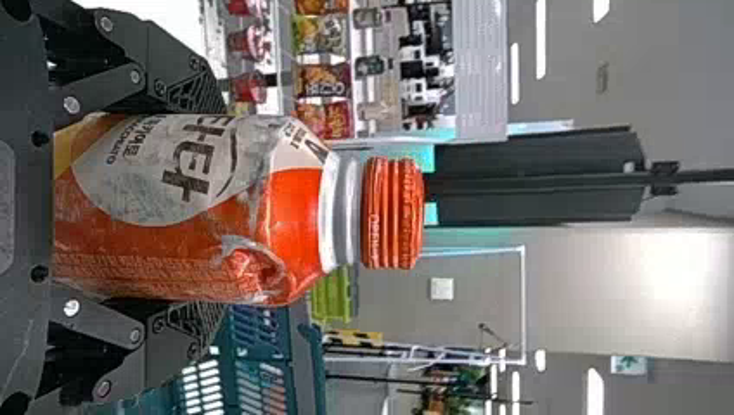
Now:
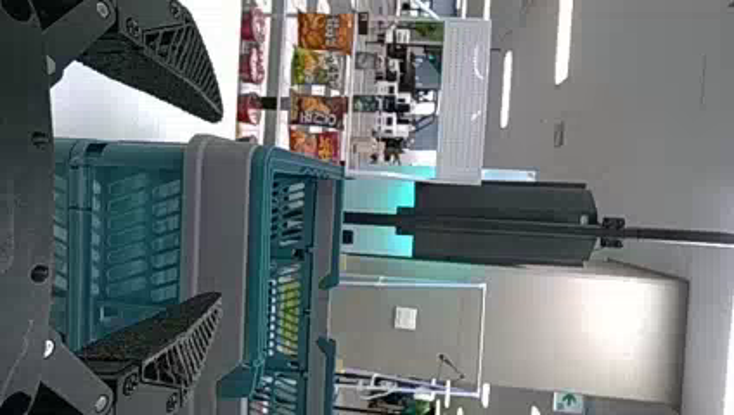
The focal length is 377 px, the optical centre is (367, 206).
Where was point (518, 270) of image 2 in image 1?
[559, 229]
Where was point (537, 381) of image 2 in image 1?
[591, 345]
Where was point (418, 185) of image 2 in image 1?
[437, 148]
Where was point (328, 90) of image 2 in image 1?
[332, 57]
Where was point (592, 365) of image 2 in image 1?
[651, 326]
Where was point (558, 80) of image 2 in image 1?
[597, 17]
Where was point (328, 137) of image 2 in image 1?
[337, 107]
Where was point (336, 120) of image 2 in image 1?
[344, 88]
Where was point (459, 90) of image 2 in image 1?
[475, 40]
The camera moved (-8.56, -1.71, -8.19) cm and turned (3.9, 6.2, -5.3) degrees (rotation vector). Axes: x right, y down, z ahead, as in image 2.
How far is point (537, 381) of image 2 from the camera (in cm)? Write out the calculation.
Same point in image 1: (591, 345)
Lens distortion: small
With the camera's turn undone = (591, 345) rotated by (-3.9, -6.2, 5.3) degrees = (530, 384)
Disparity in x = 530 - 537 = -7 px, too small to triangulate
Depth by eye ≈ 212.9 cm
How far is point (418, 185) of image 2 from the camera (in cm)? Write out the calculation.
Same point in image 1: (437, 148)
Lens distortion: small
With the camera's turn undone = (437, 148) rotated by (-3.9, -6.2, 5.3) degrees = (399, 179)
Disparity in x = 399 - 418 = -19 px
Pixels from centre = 399 - 367 = 32 px
Depth = (focal length × move right - pixels from centre × move ahead) / disparity = (377 × (-8.56) - 32 × (-8.19)) / (-19) = (-3227.12 - (-262.08)) / (-19) = -2965.04 / (-19) = 156.1 cm
